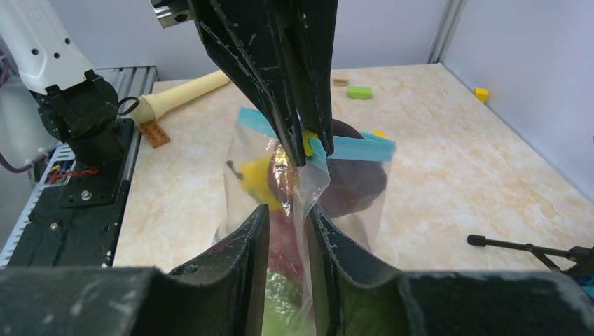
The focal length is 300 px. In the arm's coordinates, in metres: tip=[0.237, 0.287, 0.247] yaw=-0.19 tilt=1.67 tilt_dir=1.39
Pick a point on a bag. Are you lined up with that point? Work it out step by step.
Bag: pixel (277, 185)
Going straight down, the gripper lands at: (289, 211)
Gap right in the picture ≈ -0.006 m
Gap up in the picture ≈ 0.014 m
Picture right, in the arm's axes = (cos(yaw), sin(yaw)) = (cos(-0.19), sin(-0.19)) = (0.982, -0.189)
Picture up, in the arm's axes = (-sin(yaw), cos(yaw)) = (0.189, 0.982)
Move = gap right * picture right + gap up * picture up = -0.006 * (0.982, -0.189) + 0.014 * (0.189, 0.982) = (-0.003, 0.015) m
Goal = tip + move = (0.237, 0.287) + (-0.003, 0.015) = (0.234, 0.302) m
Length of the move = sqrt((-0.003)^2 + 0.015^2) = 0.015 m
Lined up (within 0.02 m)? 0.015 < 0.02, so yes
